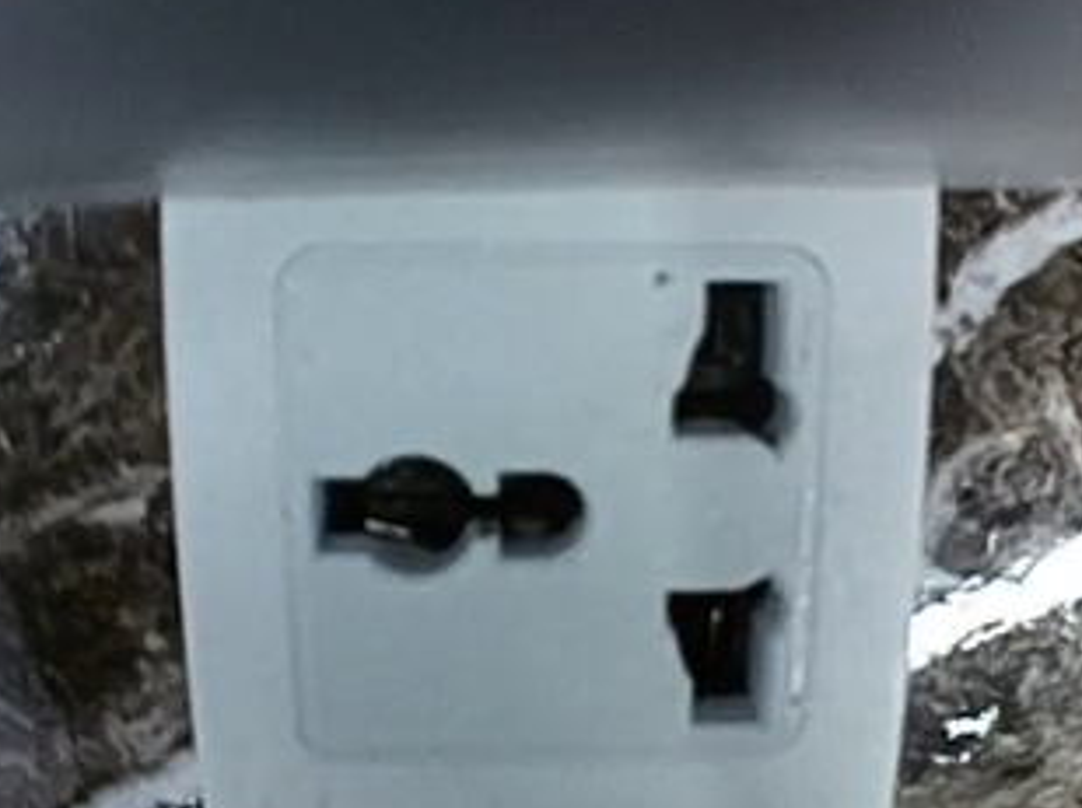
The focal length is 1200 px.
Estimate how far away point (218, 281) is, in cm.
7.3
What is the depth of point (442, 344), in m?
0.074
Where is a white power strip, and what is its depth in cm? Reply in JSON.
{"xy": [548, 473], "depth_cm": 7.6}
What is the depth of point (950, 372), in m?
0.108
